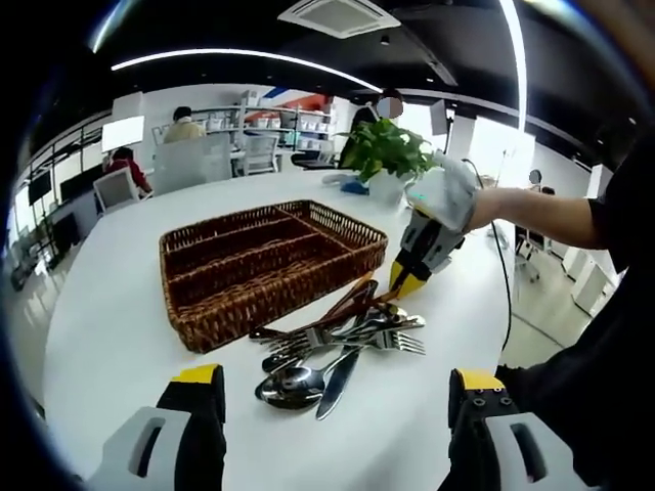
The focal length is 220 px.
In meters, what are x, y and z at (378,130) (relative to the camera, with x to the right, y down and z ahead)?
(0.142, -0.486, 0.668)

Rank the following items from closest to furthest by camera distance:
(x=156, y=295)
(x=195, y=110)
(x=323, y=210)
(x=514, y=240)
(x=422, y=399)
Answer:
1. (x=422, y=399)
2. (x=156, y=295)
3. (x=323, y=210)
4. (x=514, y=240)
5. (x=195, y=110)

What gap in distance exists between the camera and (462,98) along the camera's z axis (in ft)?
8.813

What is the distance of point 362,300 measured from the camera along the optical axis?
0.297m

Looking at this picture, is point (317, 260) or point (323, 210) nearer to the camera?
point (317, 260)

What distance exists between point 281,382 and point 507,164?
349.8cm

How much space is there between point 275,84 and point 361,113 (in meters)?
3.591

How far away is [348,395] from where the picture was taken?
18.1 centimetres

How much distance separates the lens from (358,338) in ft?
0.790

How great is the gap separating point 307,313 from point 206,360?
140 mm

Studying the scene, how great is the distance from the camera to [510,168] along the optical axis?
6.966 feet

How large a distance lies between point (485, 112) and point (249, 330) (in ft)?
16.476

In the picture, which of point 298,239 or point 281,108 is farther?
point 281,108

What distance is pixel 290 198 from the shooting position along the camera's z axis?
676 millimetres

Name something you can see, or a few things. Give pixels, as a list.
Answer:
- white table (113, 338)

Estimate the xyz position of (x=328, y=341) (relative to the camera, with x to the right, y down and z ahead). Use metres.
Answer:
(-0.012, 0.082, 0.220)

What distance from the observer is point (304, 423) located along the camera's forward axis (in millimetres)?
151

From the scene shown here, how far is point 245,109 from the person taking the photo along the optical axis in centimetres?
322.6
